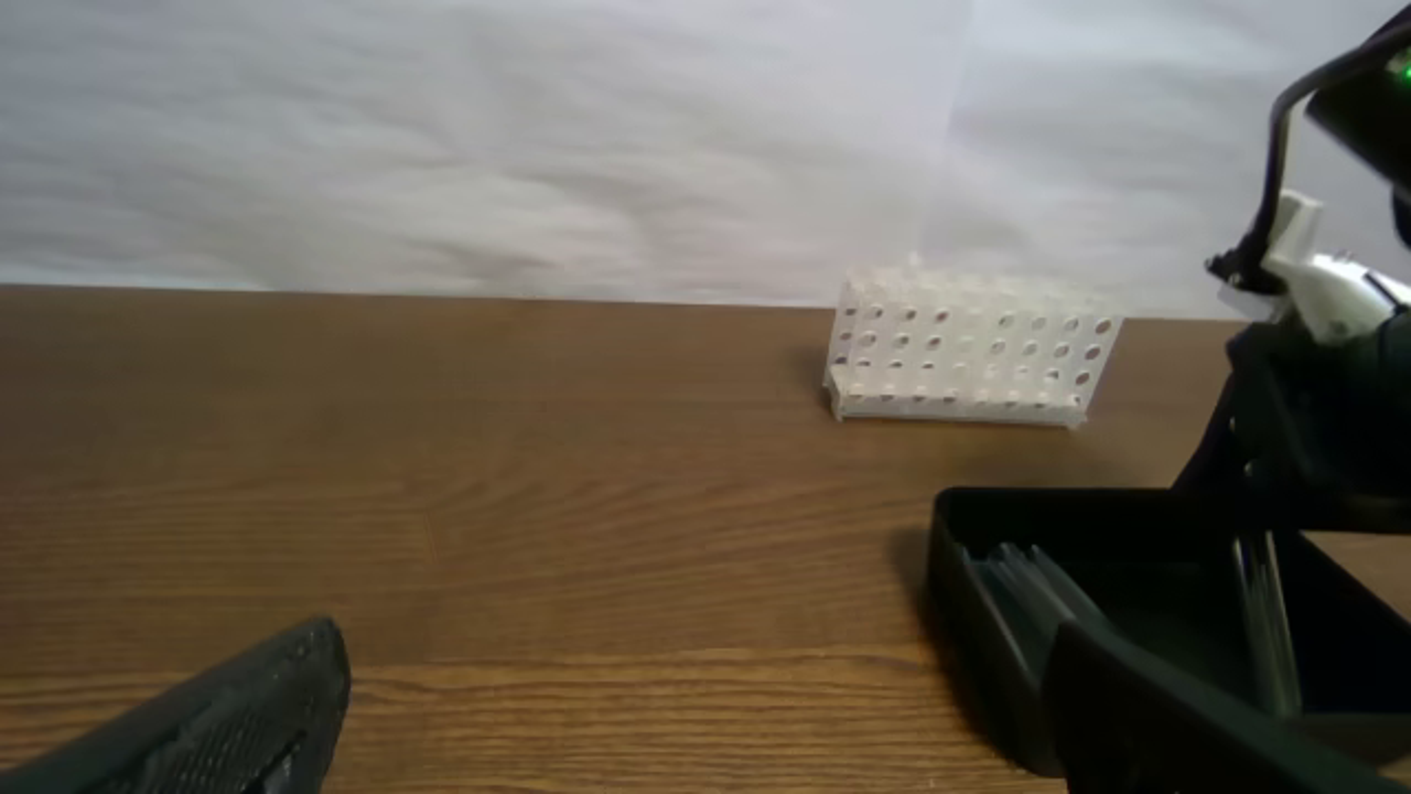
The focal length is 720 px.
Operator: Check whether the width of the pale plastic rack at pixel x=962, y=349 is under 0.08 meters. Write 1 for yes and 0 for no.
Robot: 0
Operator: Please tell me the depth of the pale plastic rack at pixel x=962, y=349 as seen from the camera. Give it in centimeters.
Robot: 47.6 centimeters
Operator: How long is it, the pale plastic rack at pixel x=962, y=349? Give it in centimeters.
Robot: 19.1 centimeters
